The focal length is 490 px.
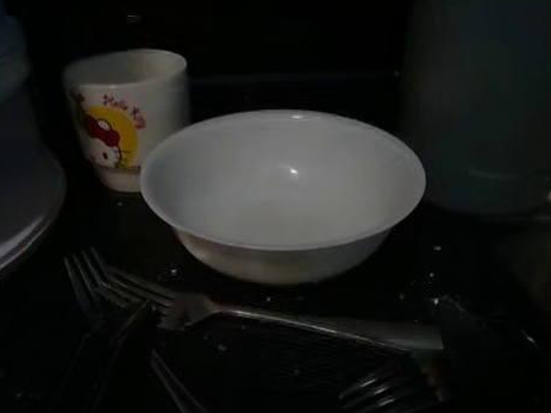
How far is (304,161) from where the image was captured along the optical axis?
0.32 metres

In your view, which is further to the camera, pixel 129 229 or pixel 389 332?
pixel 129 229

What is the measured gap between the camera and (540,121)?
0.28 m

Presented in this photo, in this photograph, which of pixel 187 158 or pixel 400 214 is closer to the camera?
pixel 400 214

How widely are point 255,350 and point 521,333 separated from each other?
16.3cm

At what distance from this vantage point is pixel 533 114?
0.28 m

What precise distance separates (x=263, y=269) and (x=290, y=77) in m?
0.22

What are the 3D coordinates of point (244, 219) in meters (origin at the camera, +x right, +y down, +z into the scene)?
(-0.019, 0.008, 0.302)

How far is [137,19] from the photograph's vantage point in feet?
1.23

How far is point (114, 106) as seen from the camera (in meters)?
0.30

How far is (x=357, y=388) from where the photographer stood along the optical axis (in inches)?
8.35

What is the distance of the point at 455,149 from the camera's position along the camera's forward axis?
0.30 metres

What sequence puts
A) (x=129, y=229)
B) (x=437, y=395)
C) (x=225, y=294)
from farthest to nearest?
1. (x=129, y=229)
2. (x=225, y=294)
3. (x=437, y=395)

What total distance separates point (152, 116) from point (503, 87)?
8.30 inches

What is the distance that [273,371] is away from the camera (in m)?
0.22

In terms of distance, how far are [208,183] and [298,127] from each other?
73mm

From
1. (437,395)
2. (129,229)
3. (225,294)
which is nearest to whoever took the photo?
(437,395)

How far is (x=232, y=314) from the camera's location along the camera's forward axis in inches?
9.70

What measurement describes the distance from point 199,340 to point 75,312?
7.0 centimetres

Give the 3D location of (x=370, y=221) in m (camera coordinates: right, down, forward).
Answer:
(0.054, 0.009, 0.278)

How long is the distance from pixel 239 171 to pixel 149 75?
4.11 inches

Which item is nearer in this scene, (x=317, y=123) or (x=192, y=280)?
(x=192, y=280)

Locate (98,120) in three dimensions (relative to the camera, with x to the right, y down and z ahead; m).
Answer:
(-0.114, -0.055, 0.311)
